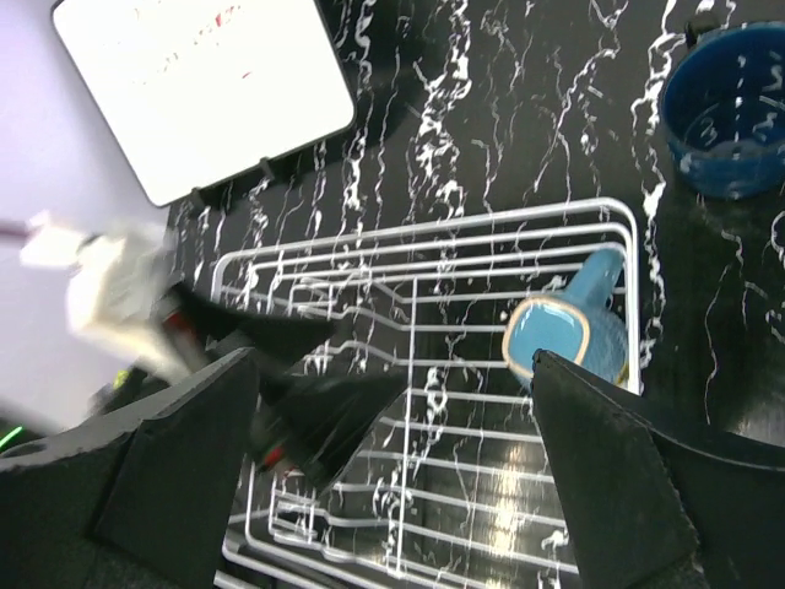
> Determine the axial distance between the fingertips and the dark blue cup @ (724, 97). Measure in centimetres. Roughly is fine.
25 centimetres.
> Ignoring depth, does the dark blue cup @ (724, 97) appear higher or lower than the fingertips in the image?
Higher.
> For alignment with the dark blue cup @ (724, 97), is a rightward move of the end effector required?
Yes.
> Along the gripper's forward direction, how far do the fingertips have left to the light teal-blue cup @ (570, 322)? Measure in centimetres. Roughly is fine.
9 centimetres.
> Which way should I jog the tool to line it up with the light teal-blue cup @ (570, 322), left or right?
Right.
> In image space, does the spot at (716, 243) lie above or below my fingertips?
Above.
